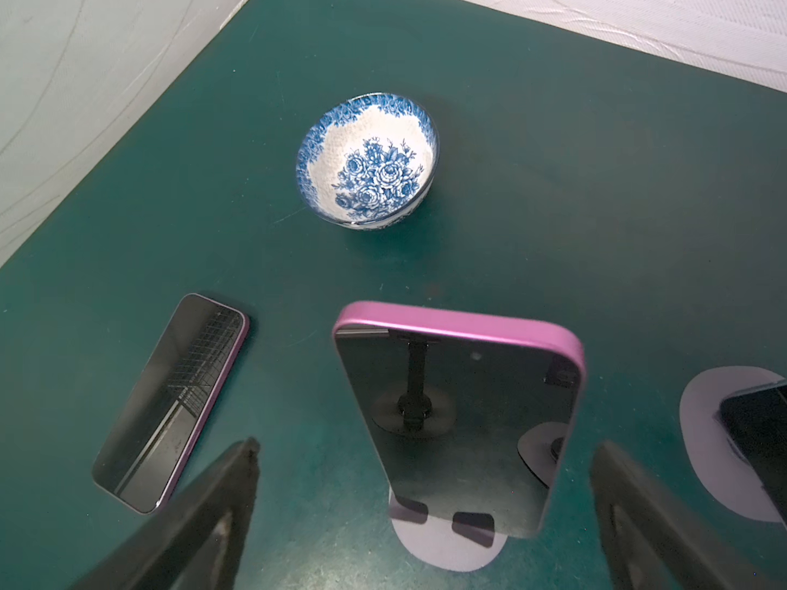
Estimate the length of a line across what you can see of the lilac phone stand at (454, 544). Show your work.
True span ≈ 6.8 cm
Opposite edges: (390, 519), (492, 559)
Apparent span = √((492 − 390)² + (559 − 519)²) = 110 px
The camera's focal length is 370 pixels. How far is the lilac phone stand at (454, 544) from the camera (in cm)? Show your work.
Distance from the camera = focal length × true span ÷ apparent span = 370 × 6.8 ÷ 110 = 22.9 cm
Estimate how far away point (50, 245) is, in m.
0.384
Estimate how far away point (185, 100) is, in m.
0.438
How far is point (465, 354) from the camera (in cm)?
9.8
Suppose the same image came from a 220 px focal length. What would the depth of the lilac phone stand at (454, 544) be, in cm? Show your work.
Distance from the camera = focal length × true span ÷ apparent span = 220 × 6.8 ÷ 110 = 13.6 cm
